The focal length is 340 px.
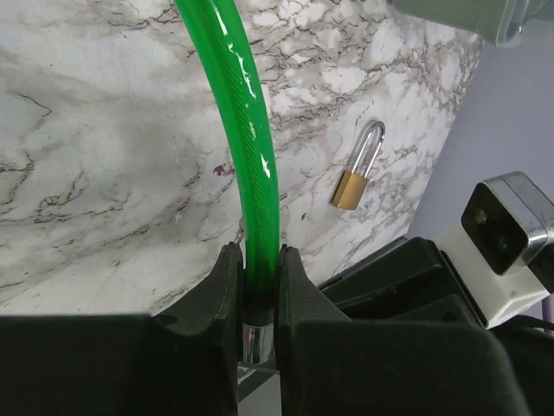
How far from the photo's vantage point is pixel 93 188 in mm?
192

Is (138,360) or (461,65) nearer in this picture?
(138,360)

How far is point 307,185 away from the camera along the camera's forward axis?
0.365 m

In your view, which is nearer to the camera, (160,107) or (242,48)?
(242,48)

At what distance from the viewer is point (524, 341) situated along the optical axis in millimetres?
220

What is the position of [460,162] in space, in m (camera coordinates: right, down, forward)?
(0.377, -0.104, 0.705)

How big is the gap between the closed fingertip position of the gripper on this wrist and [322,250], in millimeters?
326

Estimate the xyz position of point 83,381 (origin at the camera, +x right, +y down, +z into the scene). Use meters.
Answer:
(-0.017, 0.015, 0.030)

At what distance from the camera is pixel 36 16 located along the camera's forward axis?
0.142 m

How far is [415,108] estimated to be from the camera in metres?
0.498

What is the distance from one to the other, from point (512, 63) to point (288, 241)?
569 millimetres

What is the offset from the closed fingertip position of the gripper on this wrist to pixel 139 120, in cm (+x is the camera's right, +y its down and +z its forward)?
(-7.4, -7.1, 4.6)

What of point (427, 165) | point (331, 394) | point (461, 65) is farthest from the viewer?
point (427, 165)

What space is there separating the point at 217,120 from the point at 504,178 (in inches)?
7.00

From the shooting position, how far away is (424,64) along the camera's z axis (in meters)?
0.452

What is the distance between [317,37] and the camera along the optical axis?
0.274 metres

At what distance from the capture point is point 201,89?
0.707ft

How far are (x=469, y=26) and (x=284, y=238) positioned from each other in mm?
258

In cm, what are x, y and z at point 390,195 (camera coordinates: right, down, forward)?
(19.0, -2.9, 58.1)

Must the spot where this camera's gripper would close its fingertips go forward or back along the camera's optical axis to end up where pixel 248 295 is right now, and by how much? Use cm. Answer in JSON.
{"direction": "back", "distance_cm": 5.6}

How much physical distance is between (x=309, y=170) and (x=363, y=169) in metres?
0.122

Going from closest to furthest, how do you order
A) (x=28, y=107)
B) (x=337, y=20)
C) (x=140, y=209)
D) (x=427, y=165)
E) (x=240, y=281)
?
(x=240, y=281)
(x=28, y=107)
(x=140, y=209)
(x=337, y=20)
(x=427, y=165)

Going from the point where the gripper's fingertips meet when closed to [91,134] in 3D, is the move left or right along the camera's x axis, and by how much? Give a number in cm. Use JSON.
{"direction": "left", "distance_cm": 9.3}

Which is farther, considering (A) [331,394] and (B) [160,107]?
(B) [160,107]

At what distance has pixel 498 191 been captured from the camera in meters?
0.170

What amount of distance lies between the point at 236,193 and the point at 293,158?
7.2 cm

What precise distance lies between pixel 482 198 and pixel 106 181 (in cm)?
21.0
